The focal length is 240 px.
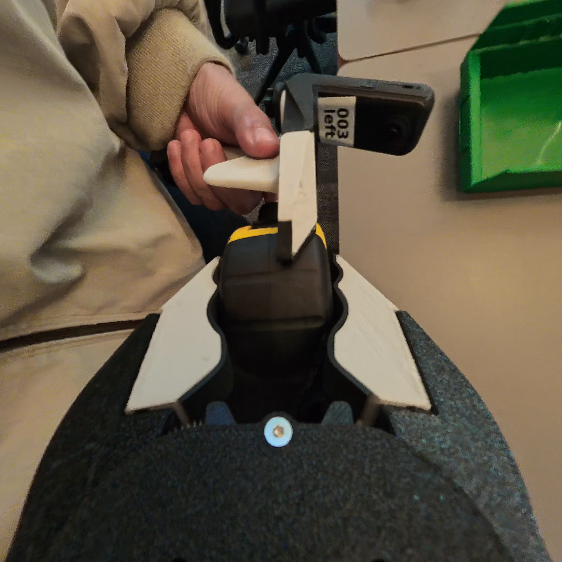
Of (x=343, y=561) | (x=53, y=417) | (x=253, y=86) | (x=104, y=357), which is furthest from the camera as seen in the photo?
(x=253, y=86)

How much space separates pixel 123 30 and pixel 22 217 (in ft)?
0.56

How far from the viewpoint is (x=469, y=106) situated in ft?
1.14

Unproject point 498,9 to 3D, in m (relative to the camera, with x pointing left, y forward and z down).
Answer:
(-0.353, 0.383, -0.441)

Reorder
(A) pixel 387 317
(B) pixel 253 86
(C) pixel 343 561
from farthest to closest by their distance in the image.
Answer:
(B) pixel 253 86 > (A) pixel 387 317 > (C) pixel 343 561

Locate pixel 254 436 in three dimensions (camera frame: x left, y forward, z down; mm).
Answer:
(6, 51, 33)

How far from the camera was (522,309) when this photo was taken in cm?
37.0

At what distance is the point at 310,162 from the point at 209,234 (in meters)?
0.30

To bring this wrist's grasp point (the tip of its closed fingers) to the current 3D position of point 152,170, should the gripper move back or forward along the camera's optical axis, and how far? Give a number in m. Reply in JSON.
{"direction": "forward", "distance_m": 0.081}

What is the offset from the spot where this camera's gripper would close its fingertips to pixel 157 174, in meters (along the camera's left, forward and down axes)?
(0.122, 0.083, -0.091)

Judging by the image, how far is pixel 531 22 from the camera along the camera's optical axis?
12.03 inches

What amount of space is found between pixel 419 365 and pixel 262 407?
0.219ft

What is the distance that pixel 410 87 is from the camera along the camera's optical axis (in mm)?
170

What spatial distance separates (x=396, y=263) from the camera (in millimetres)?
411

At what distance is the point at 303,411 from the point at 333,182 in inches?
45.31

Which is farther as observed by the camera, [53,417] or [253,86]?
[253,86]

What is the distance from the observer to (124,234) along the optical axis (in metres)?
0.18

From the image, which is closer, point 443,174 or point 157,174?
point 157,174

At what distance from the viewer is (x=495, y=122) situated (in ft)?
1.24

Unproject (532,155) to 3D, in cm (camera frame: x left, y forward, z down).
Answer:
(-39.1, 36.7, -19.6)

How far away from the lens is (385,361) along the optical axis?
7.1 cm

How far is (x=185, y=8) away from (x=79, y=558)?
33.0 cm

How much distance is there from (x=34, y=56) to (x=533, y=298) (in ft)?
1.95

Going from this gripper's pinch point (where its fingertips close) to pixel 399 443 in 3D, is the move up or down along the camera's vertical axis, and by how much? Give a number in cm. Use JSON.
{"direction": "down", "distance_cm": 5.0}

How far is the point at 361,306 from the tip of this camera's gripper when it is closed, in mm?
72

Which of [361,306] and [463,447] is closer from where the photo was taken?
[463,447]

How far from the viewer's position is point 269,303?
0.10 m
